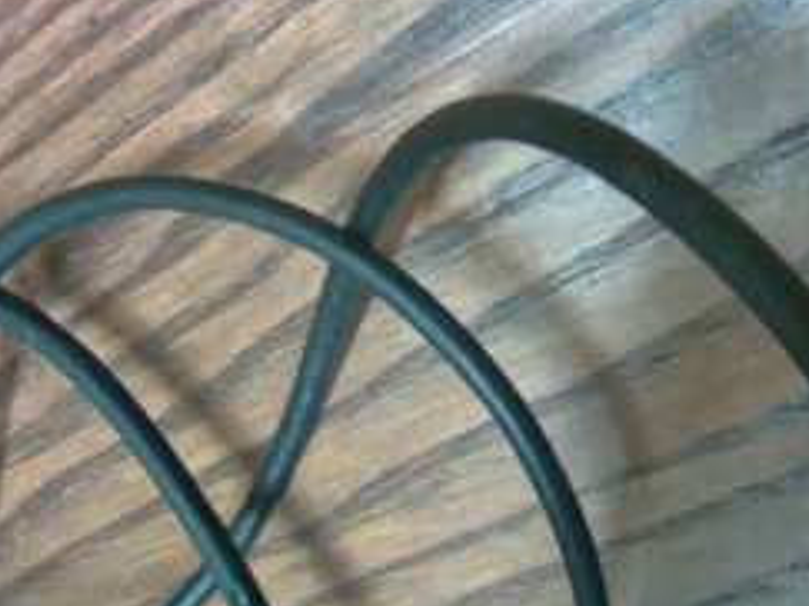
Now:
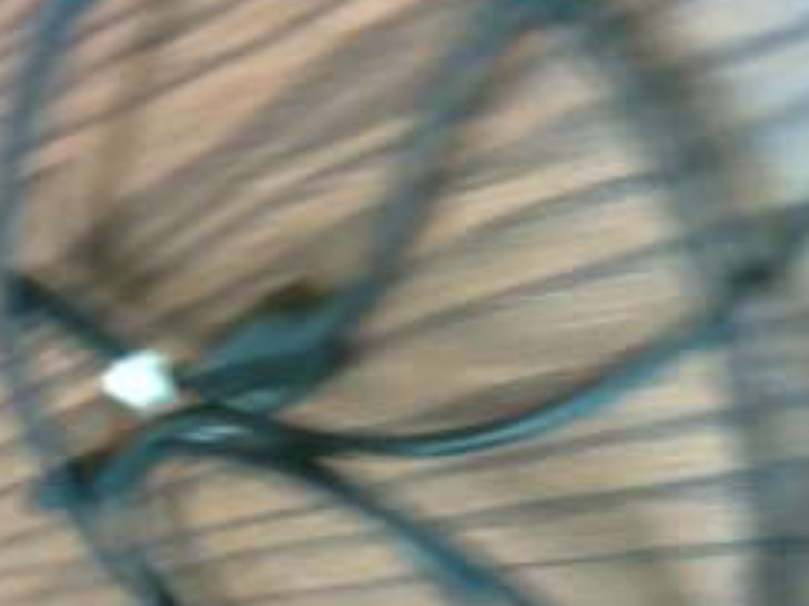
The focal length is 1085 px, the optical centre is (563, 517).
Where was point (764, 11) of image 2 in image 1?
[192, 290]
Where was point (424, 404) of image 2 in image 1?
out of view
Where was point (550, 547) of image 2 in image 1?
out of view
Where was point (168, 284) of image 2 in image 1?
out of view
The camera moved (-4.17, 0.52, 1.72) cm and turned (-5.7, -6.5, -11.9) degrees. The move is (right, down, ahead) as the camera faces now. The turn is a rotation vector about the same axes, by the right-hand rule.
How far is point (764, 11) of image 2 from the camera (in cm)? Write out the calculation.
Match in image 1: (192, 290)
Lens distortion: small
Corrected for the turn = (192, 290) rotated by (5.7, 6.5, 11.9) degrees = (381, 124)
Parallax in x = 381 − 764 = -383 px
Pixels from centre = 381 − 563 = -182 px
Depth = (focal length × move right − pixels from centre × move ahead) / parallax = (1085 × (-4.17) − (-182) × 1.72) / (-383) = (-4524.45 − (-313.04)) / (-383) = -4211.41 / (-383) = 11.0 cm
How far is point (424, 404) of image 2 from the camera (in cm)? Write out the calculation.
Match in image 1: out of view, so can't triangulate
Estimated depth ≈ 15.8 cm
